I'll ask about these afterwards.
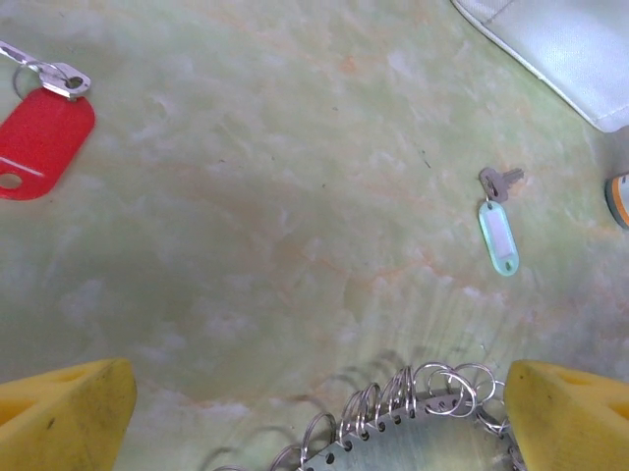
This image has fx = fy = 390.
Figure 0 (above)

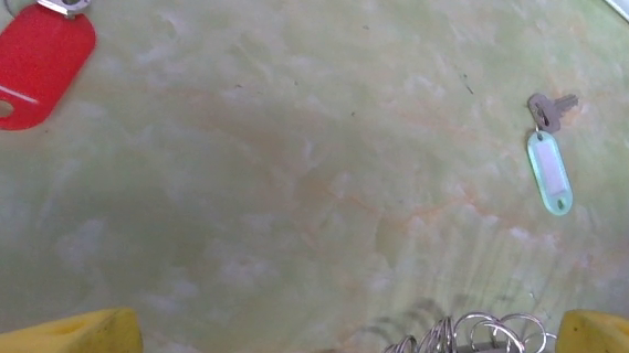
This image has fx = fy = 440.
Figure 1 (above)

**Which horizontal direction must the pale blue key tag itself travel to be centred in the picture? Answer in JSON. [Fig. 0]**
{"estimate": "left"}

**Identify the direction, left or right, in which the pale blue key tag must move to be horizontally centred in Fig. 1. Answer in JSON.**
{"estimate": "left"}

